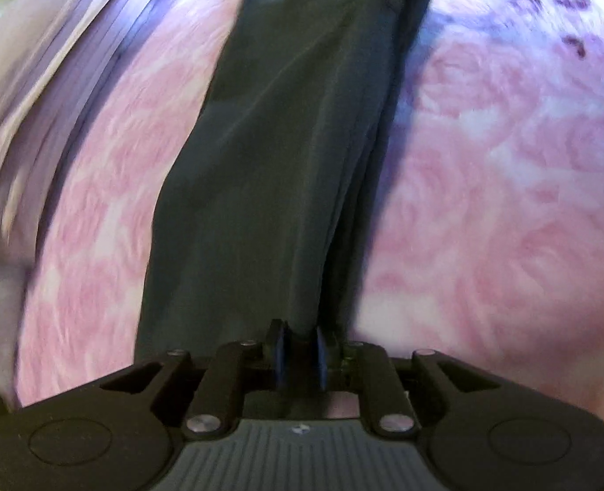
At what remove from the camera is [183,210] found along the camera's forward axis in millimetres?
231

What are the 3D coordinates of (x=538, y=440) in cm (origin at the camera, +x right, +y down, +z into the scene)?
(4.8, 3.9, 4.6)

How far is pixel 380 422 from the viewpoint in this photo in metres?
0.061

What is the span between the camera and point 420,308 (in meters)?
0.154

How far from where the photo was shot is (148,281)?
0.227 m

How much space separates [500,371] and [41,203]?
559mm

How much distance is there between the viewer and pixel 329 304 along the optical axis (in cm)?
16.5

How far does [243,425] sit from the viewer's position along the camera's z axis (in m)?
0.062

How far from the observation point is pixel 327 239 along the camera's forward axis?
16.5 cm

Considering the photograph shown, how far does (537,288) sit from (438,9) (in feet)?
0.836

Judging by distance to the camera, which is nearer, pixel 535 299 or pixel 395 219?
pixel 535 299

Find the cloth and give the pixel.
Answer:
(272, 166)

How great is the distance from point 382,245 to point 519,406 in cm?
12.5

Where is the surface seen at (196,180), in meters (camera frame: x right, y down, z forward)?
(-0.077, -0.048, 0.230)

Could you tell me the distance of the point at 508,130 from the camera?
0.542ft

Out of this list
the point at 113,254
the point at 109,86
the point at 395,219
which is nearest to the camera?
the point at 395,219

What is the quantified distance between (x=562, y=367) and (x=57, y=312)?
459mm

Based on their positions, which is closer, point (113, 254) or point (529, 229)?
point (529, 229)
